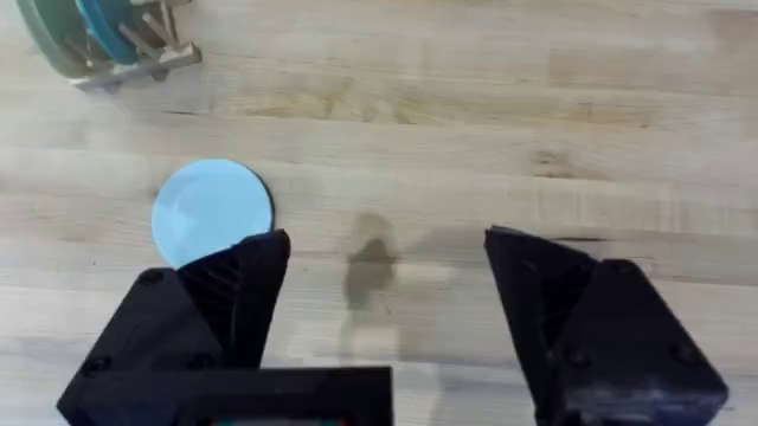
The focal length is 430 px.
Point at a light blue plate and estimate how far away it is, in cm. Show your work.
Location: (211, 207)
Edge pixels: (152, 228), (263, 184)
Size in the image = sqrt((263 - 152)^2 + (228 - 184)^2) = 119 px
Physical size: about 11.5 cm
Distance = focal length * physical size / size in the image = 430 * 11.5 / 119 = 41.6 cm
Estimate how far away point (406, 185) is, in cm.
41.8
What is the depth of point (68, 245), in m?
0.421
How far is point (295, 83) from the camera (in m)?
0.436
